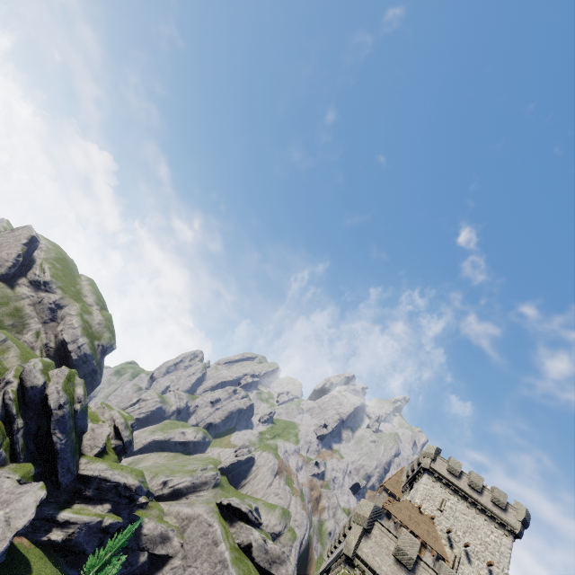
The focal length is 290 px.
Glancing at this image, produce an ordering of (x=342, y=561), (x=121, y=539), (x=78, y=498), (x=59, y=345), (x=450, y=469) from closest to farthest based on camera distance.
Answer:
(x=342, y=561) < (x=450, y=469) < (x=121, y=539) < (x=78, y=498) < (x=59, y=345)

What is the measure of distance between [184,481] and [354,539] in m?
57.5

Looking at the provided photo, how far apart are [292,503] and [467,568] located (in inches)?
2351

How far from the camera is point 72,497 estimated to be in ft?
143

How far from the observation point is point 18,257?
63219mm

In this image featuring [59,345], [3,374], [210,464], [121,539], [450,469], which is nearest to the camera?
[450,469]

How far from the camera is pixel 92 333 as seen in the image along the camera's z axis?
69.6 m

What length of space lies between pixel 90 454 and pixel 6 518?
46.2ft

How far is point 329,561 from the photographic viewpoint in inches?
1187

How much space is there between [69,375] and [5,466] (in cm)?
1282

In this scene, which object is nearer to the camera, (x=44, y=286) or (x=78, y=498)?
(x=78, y=498)

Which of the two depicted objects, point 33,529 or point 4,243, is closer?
point 33,529

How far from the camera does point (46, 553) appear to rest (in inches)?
1555

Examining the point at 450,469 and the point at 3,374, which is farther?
the point at 3,374

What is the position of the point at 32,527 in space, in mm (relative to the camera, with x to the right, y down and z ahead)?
(-35216, 33229, 39750)

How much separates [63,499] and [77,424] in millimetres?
10442

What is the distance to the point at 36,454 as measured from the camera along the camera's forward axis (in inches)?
1644

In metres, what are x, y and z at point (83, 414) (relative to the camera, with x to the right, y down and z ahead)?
(-32.68, 20.33, 45.97)

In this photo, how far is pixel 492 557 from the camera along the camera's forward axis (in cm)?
3050

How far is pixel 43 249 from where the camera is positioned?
239ft

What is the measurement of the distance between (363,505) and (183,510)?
50360mm

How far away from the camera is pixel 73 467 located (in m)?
43.2

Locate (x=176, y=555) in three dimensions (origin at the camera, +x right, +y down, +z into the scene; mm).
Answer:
(-19598, 47369, 50781)
